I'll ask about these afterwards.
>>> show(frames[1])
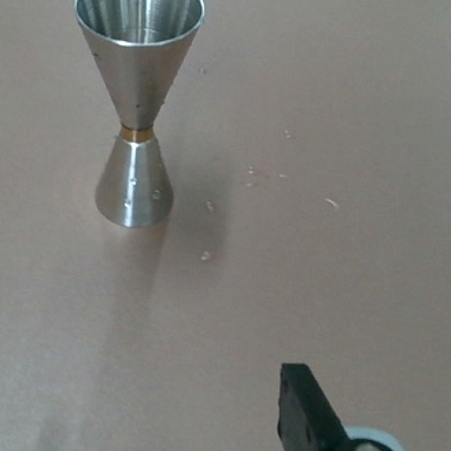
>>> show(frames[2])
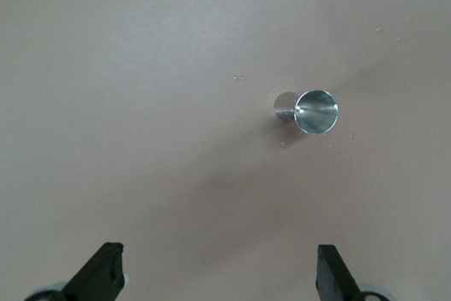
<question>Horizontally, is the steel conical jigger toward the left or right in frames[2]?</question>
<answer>Right.</answer>
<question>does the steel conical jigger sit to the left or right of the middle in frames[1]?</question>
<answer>Left.</answer>
